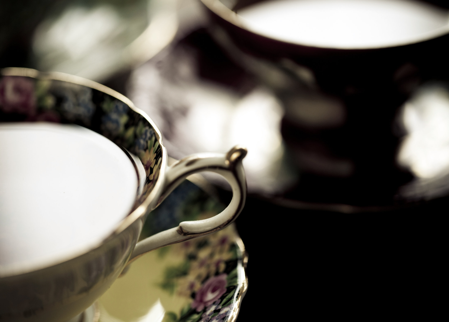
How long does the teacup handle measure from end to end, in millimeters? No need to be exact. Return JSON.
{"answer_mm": 48}
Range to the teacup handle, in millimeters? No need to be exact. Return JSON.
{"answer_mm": 206}
